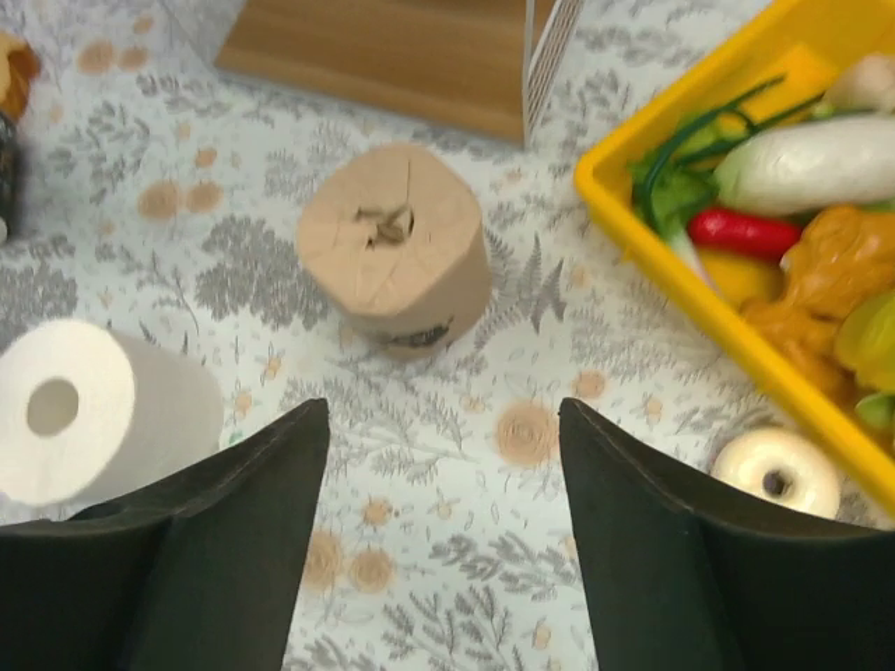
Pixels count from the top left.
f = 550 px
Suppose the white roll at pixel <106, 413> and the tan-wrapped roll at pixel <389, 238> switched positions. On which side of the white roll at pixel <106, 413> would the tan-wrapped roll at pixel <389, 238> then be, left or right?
Left
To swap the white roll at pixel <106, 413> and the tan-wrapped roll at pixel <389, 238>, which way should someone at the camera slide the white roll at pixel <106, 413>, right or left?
Right
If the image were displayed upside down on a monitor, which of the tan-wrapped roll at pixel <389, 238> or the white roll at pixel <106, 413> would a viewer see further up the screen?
The white roll
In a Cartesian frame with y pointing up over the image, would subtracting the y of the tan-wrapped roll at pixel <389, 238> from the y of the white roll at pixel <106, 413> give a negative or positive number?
Negative
